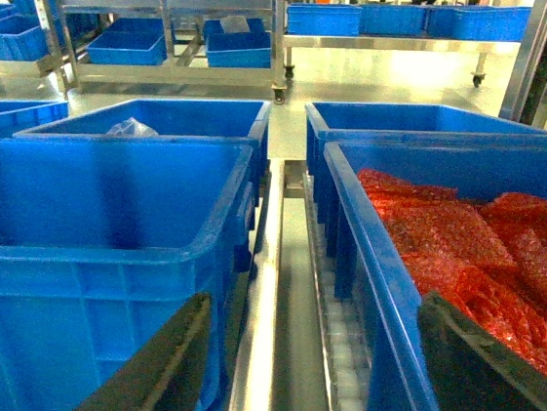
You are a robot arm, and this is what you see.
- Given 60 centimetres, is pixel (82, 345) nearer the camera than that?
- Yes.
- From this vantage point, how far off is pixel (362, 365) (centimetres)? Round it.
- About 39 centimetres.
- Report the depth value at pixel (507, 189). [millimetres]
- About 566 millimetres.
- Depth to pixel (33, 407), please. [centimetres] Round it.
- About 28 centimetres.
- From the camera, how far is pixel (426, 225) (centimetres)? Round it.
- About 44 centimetres.
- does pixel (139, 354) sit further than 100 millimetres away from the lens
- No.
